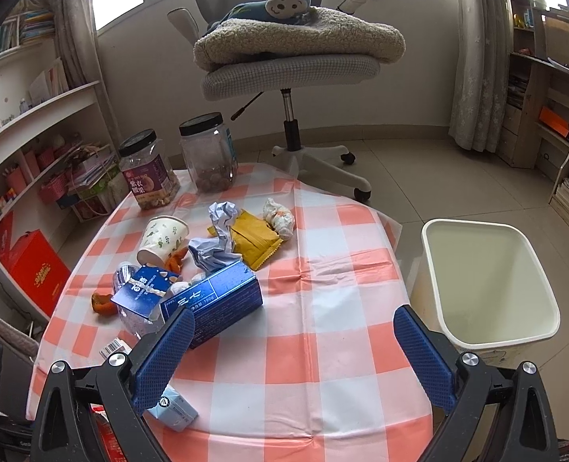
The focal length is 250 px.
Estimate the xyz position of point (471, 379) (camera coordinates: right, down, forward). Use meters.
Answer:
(0.058, 0.046, 0.048)

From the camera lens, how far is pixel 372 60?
49.0 cm

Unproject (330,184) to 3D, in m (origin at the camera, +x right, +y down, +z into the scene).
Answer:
(0.182, -0.185, 0.943)

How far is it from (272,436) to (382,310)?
17.9 centimetres

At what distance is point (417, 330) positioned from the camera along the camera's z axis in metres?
0.081

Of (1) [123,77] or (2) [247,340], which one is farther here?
(1) [123,77]

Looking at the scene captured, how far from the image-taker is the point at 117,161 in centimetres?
117.3

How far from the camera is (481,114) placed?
87.0 centimetres

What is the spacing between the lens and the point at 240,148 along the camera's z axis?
4.439 feet

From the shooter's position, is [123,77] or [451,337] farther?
[123,77]

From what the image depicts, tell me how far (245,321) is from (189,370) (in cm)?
9.0

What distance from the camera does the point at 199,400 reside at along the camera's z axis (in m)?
0.200

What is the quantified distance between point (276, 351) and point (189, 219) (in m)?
0.311

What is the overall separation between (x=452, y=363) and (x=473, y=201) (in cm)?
101.4

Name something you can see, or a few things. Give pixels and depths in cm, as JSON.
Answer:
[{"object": "yellow wrapper", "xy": [255, 236], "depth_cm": 35.5}, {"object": "paper cup", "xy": [162, 240], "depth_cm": 34.6}, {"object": "blue box", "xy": [220, 298], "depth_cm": 23.2}, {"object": "white waste bin", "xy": [490, 287], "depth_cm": 35.7}, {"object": "table", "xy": [335, 378], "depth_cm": 20.3}]

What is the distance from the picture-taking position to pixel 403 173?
0.966m

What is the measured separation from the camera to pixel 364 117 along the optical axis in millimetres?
1235

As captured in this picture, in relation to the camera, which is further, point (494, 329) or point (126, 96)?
point (126, 96)
